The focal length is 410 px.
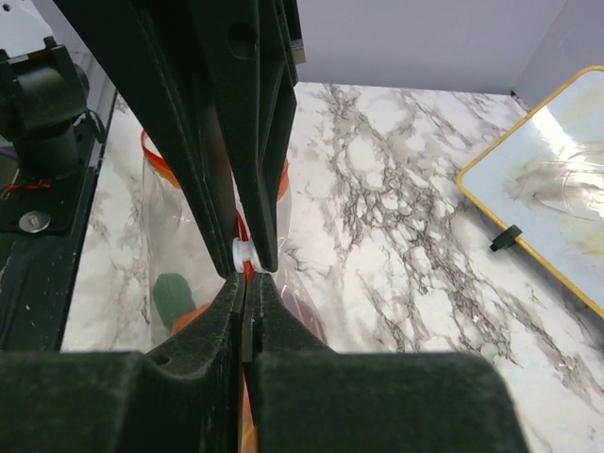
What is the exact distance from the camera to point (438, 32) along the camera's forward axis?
0.733 meters

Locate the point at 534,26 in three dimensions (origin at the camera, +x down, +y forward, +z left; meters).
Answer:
(-0.357, 0.762, -0.414)

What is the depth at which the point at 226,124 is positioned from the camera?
125mm

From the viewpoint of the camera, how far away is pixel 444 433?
1.20 inches

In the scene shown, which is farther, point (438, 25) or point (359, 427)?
point (438, 25)

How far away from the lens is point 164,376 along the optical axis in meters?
0.038

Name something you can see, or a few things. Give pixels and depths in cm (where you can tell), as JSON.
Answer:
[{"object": "zipper strip", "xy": [247, 268], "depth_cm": 14.5}, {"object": "bag", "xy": [168, 236]}]

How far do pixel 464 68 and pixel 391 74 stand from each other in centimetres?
14.5

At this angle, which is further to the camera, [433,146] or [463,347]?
[433,146]

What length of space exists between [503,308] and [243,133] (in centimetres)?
41.6

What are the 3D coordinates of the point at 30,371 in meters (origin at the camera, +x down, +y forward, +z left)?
(0.012, 0.031, 0.022)

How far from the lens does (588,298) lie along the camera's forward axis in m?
0.443

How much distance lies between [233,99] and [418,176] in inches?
19.49

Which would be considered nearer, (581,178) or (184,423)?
(184,423)

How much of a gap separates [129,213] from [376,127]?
1.286 feet

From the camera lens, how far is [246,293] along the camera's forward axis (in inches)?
4.65

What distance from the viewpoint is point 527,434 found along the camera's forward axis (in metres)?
0.362

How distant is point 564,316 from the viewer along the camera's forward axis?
460 mm
